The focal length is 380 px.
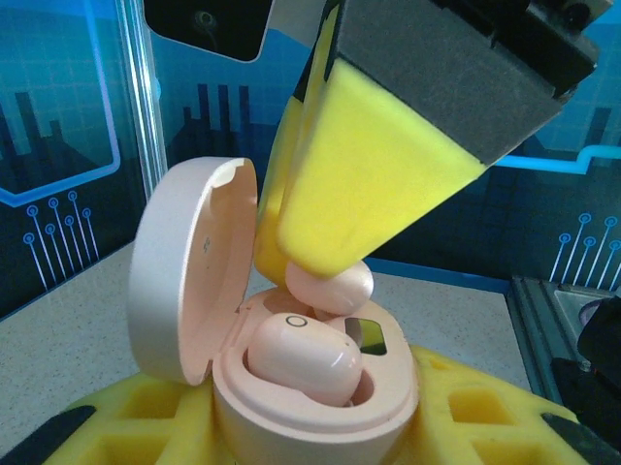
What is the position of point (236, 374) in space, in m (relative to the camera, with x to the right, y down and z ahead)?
(-0.012, 0.024, 0.063)

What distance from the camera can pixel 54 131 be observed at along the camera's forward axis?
0.592 meters

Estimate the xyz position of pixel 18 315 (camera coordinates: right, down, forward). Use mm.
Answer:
(-423, 121, 543)

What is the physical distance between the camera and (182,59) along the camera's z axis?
69.7 cm

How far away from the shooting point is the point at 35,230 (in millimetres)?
586

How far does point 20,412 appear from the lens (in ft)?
1.308

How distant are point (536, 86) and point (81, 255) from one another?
75.6 centimetres

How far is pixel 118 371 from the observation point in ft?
1.484

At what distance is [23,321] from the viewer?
0.532 m

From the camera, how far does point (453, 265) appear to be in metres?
0.698

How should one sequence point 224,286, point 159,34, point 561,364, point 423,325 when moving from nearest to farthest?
point 224,286 < point 159,34 < point 561,364 < point 423,325

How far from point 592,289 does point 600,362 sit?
0.358 metres

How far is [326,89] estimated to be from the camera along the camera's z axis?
6.8cm

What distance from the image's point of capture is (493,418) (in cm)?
6.4

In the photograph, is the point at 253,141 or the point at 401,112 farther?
the point at 253,141

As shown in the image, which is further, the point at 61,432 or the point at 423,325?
the point at 423,325

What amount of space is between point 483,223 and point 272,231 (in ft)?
2.090

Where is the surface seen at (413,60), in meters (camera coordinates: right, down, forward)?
(0.020, -0.032, 0.071)

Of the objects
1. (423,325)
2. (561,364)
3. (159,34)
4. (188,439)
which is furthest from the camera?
(423,325)

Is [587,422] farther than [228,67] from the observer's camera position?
No

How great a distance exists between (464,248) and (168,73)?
643mm

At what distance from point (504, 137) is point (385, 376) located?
0.165 feet

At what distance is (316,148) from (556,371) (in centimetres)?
52.5
